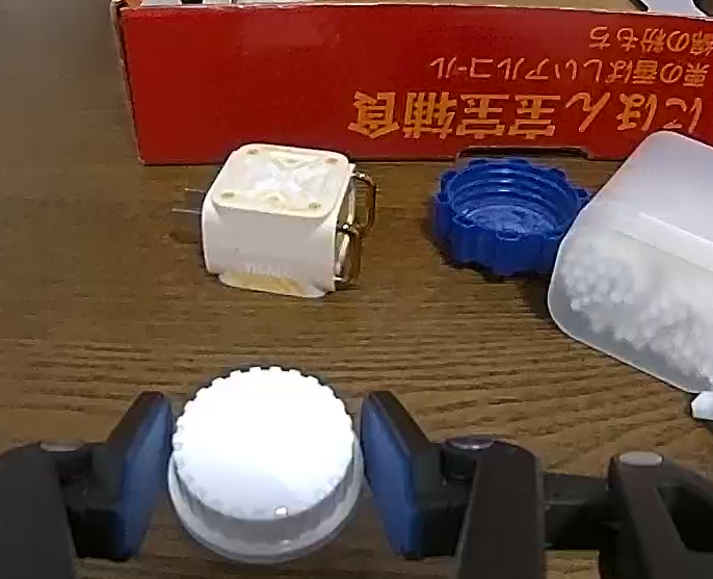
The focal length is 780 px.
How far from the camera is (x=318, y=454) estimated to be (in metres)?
0.141

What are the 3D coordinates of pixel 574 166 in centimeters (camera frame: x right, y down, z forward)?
(9.4, -5.1, 32.2)

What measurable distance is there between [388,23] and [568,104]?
8.4 cm

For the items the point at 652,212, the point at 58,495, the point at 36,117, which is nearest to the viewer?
the point at 58,495

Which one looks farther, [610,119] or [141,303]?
[610,119]

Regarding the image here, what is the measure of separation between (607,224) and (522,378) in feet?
0.172

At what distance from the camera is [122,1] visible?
26.5 cm

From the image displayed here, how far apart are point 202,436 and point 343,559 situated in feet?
0.199

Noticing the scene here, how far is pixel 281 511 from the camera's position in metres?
0.133

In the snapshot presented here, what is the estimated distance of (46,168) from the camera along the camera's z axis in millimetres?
309

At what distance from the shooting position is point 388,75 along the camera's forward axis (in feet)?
0.950

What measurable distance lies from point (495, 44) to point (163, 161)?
0.142m

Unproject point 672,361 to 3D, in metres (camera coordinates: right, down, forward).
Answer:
(0.096, 0.023, 0.221)

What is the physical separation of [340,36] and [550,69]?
0.085 metres

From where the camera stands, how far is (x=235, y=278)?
9.93 inches

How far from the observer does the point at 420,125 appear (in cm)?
30.6

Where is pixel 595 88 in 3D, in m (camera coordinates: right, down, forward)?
(0.099, -0.080, 0.301)

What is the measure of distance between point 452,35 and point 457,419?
0.145 metres

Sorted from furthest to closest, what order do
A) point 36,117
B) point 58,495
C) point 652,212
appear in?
point 36,117, point 652,212, point 58,495

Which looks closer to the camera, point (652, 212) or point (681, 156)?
point (652, 212)

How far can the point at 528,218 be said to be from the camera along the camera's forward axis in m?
0.260

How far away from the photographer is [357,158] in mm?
317

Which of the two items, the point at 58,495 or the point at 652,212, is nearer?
the point at 58,495
